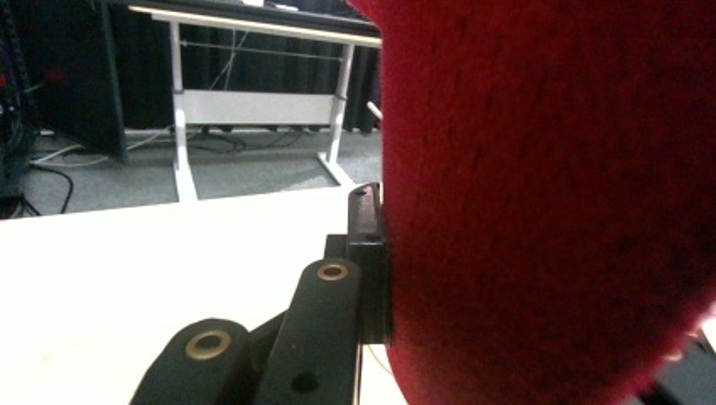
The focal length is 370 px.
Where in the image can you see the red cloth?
[549,194]

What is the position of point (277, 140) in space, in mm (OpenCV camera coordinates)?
(-460, -355, 2096)

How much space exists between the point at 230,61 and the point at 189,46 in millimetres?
169

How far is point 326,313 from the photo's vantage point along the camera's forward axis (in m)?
0.060

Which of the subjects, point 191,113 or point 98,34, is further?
point 191,113

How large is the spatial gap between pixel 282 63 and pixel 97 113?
0.801m

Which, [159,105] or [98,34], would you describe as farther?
[159,105]

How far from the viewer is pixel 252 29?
103.6 cm

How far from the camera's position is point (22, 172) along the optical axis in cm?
133.0

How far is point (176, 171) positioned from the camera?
1.573 m

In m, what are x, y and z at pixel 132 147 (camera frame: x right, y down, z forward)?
(-1.046, -0.256, 1.689)

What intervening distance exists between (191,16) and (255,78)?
85.3 centimetres

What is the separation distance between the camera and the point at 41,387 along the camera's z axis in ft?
0.834

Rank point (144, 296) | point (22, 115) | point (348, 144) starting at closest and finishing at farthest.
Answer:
point (144, 296) < point (22, 115) < point (348, 144)

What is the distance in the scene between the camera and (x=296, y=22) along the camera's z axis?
1.019 m

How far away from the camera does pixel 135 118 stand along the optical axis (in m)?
1.731

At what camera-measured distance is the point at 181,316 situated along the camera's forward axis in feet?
1.068

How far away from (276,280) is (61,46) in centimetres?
149.5
